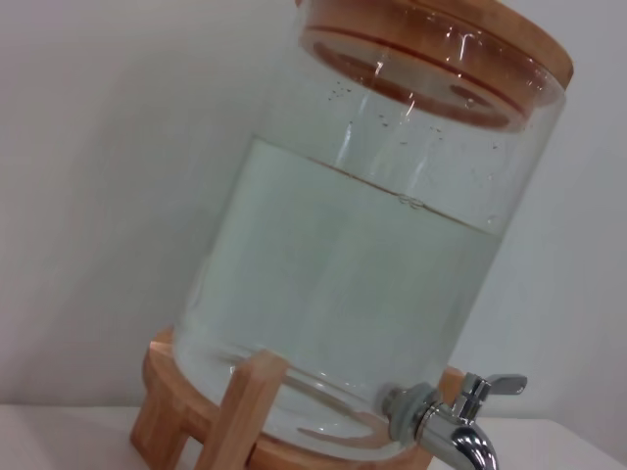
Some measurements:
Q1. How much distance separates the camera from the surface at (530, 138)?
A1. Looks like 297 millimeters.

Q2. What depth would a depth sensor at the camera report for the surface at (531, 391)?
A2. 783 millimeters.

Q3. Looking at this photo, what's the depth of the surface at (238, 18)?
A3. That's 393 millimeters.

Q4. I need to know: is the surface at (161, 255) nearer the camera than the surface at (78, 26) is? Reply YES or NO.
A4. NO

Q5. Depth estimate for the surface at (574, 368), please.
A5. That's 818 millimeters.

